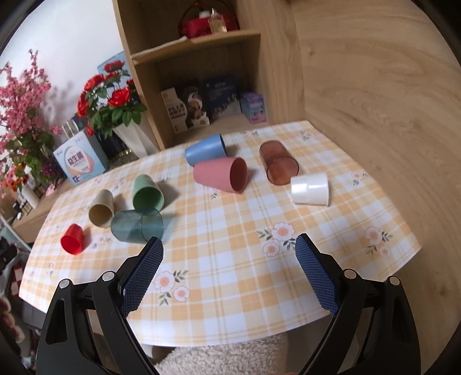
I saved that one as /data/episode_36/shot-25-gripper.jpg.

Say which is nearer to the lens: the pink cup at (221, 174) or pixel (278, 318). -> pixel (278, 318)
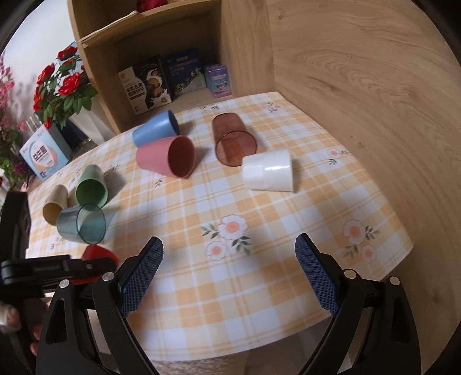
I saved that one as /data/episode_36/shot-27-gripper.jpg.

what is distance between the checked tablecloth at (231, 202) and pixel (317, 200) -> about 12.9 cm
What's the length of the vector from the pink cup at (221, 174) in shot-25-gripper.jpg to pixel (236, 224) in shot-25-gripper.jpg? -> about 9.7 cm
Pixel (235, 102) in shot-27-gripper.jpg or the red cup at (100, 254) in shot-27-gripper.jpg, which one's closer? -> the red cup at (100, 254) in shot-27-gripper.jpg
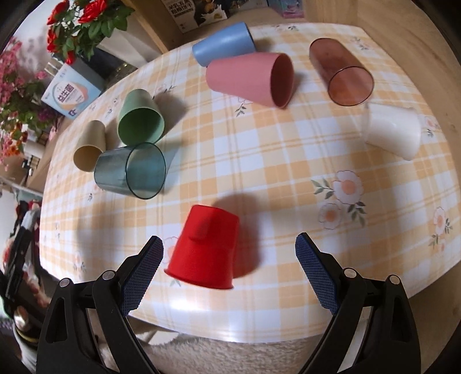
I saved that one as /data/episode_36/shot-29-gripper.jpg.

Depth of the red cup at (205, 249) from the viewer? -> about 13.4 cm
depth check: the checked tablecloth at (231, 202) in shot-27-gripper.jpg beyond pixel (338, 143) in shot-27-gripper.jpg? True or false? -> false
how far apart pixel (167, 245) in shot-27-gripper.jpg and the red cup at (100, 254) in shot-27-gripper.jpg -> about 9.6 cm
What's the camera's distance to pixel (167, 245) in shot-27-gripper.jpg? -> about 23.0 cm
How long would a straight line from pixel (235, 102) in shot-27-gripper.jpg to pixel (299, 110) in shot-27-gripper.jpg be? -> about 19.3 cm
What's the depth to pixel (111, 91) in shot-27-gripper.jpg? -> about 44.1 cm
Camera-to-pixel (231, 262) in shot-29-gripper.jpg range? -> about 14.3 cm
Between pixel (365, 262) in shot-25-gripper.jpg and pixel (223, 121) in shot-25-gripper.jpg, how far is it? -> about 76.2 cm
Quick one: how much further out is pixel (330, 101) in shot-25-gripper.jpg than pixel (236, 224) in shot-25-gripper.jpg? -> about 8.6 cm
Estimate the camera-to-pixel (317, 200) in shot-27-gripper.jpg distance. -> about 23.9 cm
